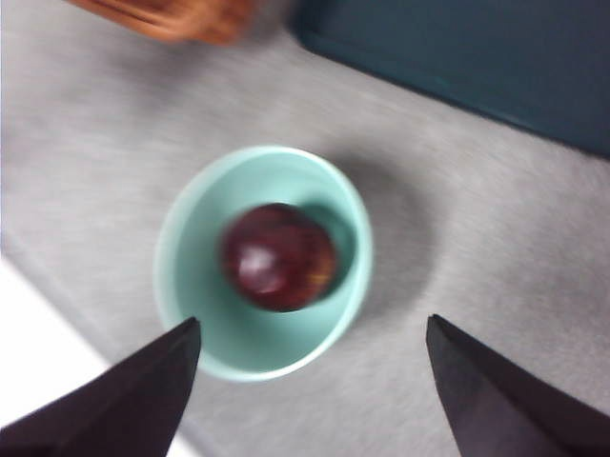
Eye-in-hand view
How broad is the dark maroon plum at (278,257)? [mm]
60 mm
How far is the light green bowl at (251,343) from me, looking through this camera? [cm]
23.9 cm
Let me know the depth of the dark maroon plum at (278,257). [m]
0.218 m
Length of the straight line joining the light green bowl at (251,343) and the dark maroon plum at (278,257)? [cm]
5.6 cm
